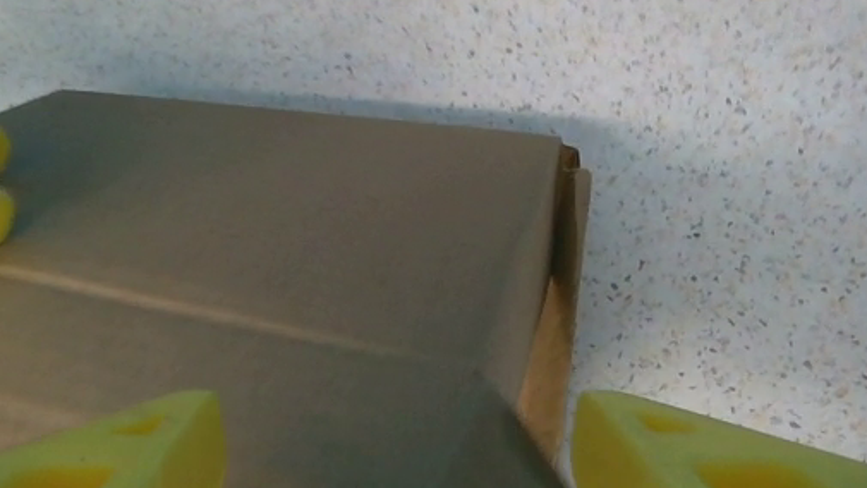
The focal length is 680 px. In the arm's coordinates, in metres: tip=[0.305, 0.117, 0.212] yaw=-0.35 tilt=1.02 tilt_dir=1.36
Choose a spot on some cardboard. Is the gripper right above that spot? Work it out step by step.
Cardboard: at (368, 279)
Spot straight below the gripper: (432, 454)
Offset right in the picture ~ -0.020 m
Offset up in the picture ~ 0.047 m
Picture right, in the arm's axes = (cos(yaw), sin(yaw)) = (cos(-0.35), sin(-0.35)) = (0.939, -0.343)
Picture up, in the arm's axes = (-sin(yaw), cos(yaw)) = (0.343, 0.939)
Move = offset right * picture right + offset up * picture up = -0.020 * (0.939, -0.343) + 0.047 * (0.343, 0.939) = (-0.003, 0.051) m
Goal = tip + move = (0.305, 0.117) + (-0.003, 0.051) = (0.302, 0.168) m
Distance to move = sqrt((-0.003)**2 + 0.051**2) = 0.051 m
Lined up (within 0.02 m)? 0.051 >= 0.02, so no
